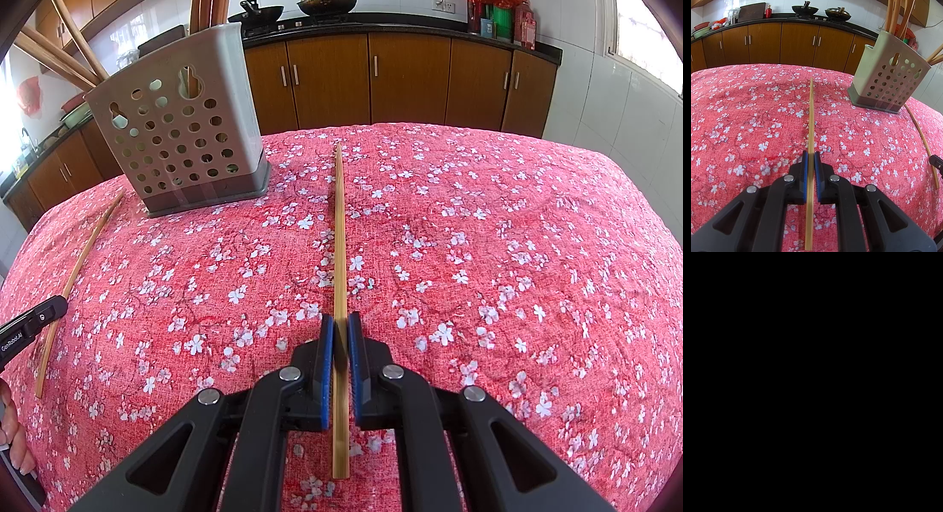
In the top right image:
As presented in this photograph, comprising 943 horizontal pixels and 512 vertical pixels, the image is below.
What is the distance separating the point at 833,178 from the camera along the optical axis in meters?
0.08

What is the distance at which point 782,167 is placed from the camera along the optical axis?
0.352ft

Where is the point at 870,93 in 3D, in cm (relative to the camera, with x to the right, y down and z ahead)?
(9.0, -5.4, 18.1)

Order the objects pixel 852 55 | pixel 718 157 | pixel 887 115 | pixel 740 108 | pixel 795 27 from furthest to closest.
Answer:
pixel 852 55 → pixel 795 27 → pixel 887 115 → pixel 740 108 → pixel 718 157

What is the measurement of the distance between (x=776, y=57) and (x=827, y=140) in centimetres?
124.4

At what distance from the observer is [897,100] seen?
190 millimetres

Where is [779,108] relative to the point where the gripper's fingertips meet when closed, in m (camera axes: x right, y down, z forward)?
(-0.041, -0.059, 0.024)

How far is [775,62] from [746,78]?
44.04 inches

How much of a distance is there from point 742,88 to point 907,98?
309mm

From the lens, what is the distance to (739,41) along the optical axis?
816 mm

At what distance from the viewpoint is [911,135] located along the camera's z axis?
0.18 m

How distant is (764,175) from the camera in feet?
0.32

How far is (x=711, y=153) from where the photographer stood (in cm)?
9.2

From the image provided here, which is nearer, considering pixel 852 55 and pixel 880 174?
pixel 880 174

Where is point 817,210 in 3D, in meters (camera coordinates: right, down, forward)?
(0.002, 0.076, 0.088)

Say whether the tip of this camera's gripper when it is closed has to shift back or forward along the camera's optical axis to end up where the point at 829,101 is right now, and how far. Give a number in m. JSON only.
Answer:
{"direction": "forward", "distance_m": 0.057}

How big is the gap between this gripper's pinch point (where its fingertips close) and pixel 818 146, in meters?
0.02

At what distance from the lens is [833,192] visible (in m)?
0.07

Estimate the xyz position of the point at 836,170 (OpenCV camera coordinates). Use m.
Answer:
(0.020, 0.046, 0.116)

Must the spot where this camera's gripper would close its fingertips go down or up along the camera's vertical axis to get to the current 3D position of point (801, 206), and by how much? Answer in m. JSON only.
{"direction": "down", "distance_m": 0.036}

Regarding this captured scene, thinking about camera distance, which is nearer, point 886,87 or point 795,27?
point 886,87

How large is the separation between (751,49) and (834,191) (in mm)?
1389

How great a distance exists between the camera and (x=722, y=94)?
0.15 m

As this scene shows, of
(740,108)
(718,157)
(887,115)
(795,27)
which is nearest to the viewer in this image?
(718,157)

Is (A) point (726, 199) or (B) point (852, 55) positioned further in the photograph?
(B) point (852, 55)

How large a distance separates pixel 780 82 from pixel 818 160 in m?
0.16

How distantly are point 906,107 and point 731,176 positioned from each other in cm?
37.7
